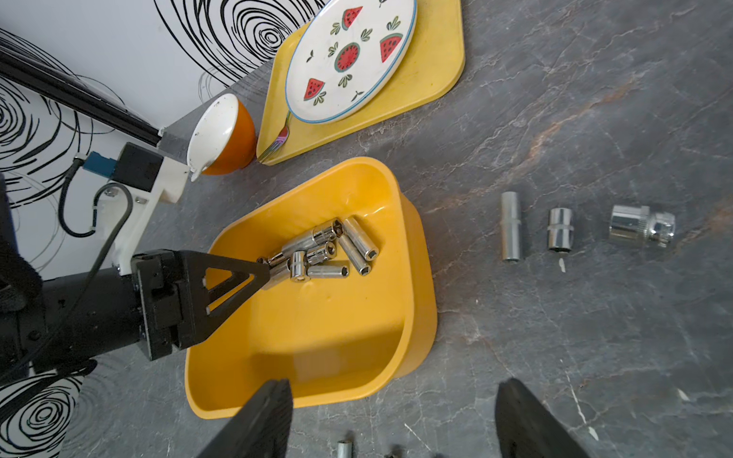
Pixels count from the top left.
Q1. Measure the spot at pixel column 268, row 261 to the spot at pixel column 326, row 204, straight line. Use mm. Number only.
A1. 102

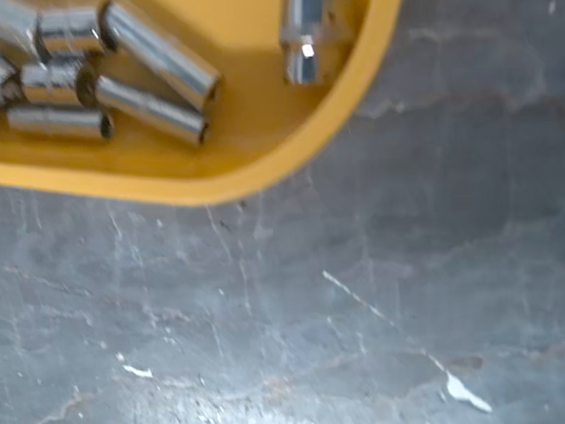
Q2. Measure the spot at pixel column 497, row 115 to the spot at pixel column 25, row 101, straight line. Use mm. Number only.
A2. 176

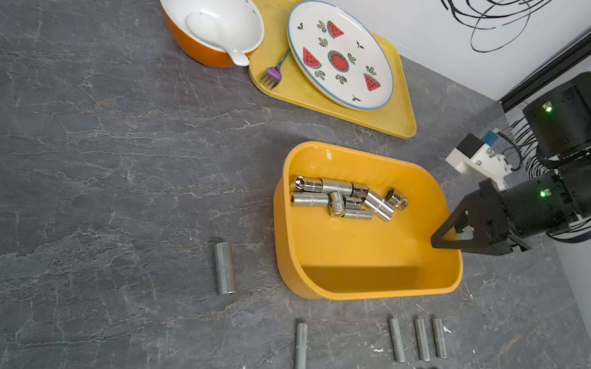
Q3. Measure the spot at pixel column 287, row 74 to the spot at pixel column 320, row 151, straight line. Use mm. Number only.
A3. 162

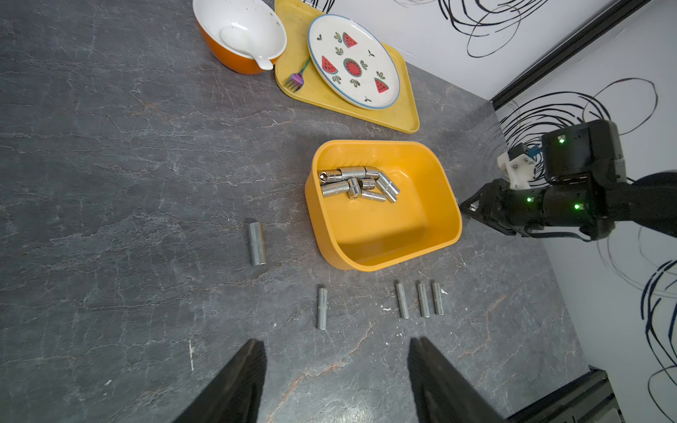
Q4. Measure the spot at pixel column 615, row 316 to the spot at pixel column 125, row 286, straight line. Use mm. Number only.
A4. 886

